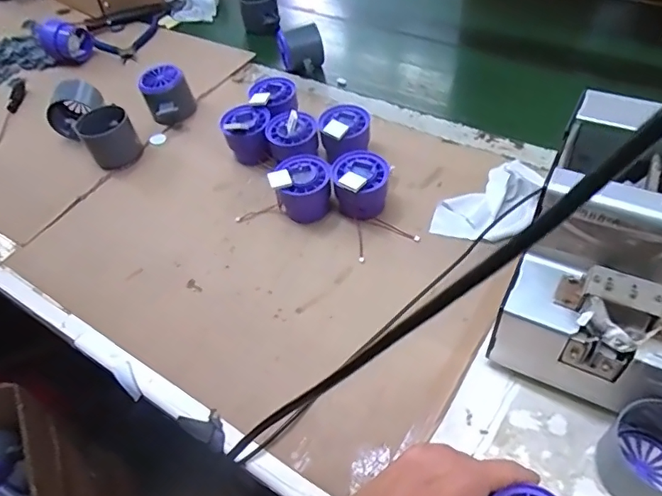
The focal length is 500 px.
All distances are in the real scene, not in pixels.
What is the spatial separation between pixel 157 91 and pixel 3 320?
0.41 metres

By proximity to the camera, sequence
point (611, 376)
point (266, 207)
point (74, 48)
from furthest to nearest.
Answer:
point (74, 48), point (266, 207), point (611, 376)

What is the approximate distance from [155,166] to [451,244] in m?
0.36

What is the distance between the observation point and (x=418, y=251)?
0.47 m

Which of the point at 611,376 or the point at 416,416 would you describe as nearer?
the point at 611,376

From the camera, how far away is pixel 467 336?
1.388ft

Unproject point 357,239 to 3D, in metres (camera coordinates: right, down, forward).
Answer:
(0.026, -0.008, 0.501)

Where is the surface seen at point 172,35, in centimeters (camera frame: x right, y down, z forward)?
(-26.3, -35.2, 83.2)

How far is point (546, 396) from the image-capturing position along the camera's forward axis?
0.39m

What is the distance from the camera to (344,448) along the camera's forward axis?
371 mm

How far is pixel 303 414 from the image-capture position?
391 millimetres

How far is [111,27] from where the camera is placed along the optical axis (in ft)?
2.70

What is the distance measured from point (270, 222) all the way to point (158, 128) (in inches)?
9.03

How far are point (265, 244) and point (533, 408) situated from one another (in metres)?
0.28

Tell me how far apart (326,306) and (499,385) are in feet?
0.52

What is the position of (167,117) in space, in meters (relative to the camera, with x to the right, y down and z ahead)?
(-0.209, -0.166, 0.640)

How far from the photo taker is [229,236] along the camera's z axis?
0.52 metres

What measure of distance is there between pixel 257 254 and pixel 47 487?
17.48 inches

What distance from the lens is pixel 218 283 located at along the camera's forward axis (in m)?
0.48

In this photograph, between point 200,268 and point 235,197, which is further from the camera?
point 235,197

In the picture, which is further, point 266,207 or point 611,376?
point 266,207

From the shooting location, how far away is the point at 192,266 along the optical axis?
49.9 cm

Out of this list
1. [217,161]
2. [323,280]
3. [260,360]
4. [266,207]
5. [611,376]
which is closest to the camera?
[611,376]
